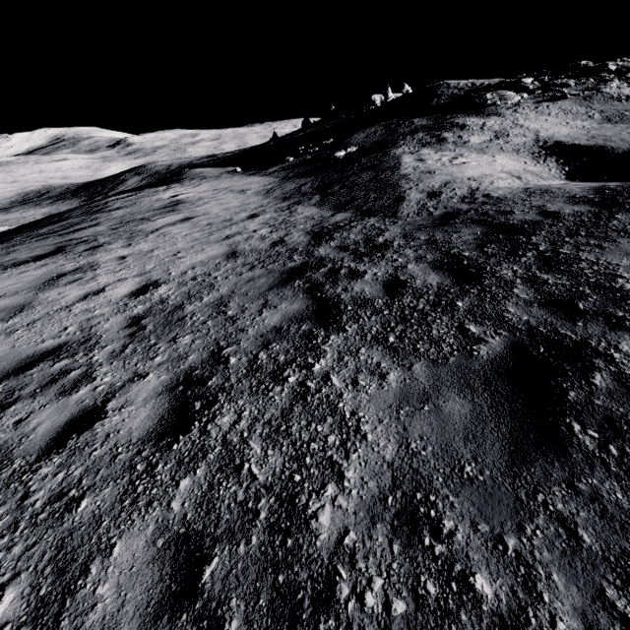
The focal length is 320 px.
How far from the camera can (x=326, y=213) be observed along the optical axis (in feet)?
33.4

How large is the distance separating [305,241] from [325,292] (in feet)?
10.2

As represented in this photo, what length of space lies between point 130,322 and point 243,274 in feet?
7.14

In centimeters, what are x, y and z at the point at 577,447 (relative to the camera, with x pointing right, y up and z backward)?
(173, -87, -207)

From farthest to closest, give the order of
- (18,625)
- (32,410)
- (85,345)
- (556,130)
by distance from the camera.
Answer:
1. (556,130)
2. (85,345)
3. (32,410)
4. (18,625)

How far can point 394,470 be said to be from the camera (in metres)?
2.17

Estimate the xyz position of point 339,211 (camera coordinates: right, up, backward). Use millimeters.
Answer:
(775, 3338, -10125)

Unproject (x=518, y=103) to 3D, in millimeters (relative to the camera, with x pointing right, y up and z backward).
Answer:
(15488, 16087, -24000)

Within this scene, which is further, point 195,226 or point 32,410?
point 195,226

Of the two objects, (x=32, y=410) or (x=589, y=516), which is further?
(x=32, y=410)

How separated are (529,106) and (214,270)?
91.6 ft

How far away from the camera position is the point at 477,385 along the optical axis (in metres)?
2.70

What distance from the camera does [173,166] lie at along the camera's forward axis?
63562mm

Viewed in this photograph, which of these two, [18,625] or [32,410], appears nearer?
[18,625]

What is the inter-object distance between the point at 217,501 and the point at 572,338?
134 inches

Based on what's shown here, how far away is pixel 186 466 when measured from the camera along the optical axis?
2477mm

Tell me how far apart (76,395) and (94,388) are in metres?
0.19

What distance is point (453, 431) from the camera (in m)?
2.35

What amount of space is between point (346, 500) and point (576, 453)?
1524 millimetres

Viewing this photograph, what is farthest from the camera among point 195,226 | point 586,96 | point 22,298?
point 586,96

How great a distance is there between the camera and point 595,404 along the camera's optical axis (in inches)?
91.7

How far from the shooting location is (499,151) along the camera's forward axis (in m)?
15.7

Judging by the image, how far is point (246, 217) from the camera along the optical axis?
36.7ft
